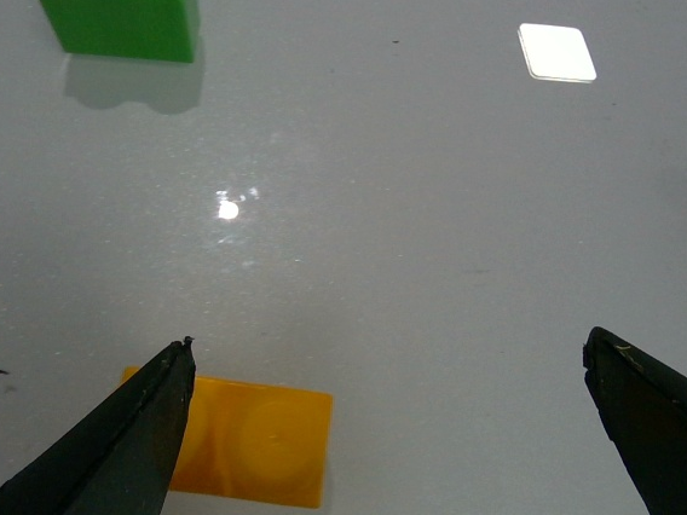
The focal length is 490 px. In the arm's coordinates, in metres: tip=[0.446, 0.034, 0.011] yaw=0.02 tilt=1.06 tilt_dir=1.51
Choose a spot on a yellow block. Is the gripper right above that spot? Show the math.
Yellow block: at (254, 443)
Going straight down, the gripper lands at: (314, 412)
Gap right in the image ~ -0.022 m
Gap up in the image ~ -0.019 m
Image right, in the arm's axes = (cos(yaw), sin(yaw)) = (cos(0.02), sin(0.02)) = (1.000, 0.020)
Image up, in the arm's axes = (-sin(yaw), cos(yaw)) = (-0.020, 1.000)
Move = gap right * image right + gap up * image up = -0.022 * (1.000, 0.020) + (-0.019) * (-0.020, 1.000) = (-0.022, -0.019) m
Goal = tip + move = (0.446, 0.034) + (-0.022, -0.019) = (0.424, 0.015) m
Length of the move = sqrt((-0.022)**2 + (-0.019)**2) = 0.029 m
Lined up (within 0.02 m)? 0.029 >= 0.02, so no
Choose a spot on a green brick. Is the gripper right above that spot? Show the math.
Green brick: at (121, 1)
Going straight down, the gripper lands at: (314, 412)
Gap right in the image ~ -0.097 m
Gap up in the image ~ 0.159 m
Image right, in the arm's axes = (cos(yaw), sin(yaw)) = (cos(0.02), sin(0.02)) = (1.000, 0.020)
Image up, in the arm's axes = (-sin(yaw), cos(yaw)) = (-0.020, 1.000)
Move = gap right * image right + gap up * image up = -0.097 * (1.000, 0.020) + 0.159 * (-0.020, 1.000) = (-0.100, 0.157) m
Goal = tip + move = (0.446, 0.034) + (-0.100, 0.157) = (0.346, 0.191) m
Length of the move = sqrt((-0.100)**2 + 0.157**2) = 0.186 m
Lined up (within 0.02 m)? 0.186 >= 0.02, so no
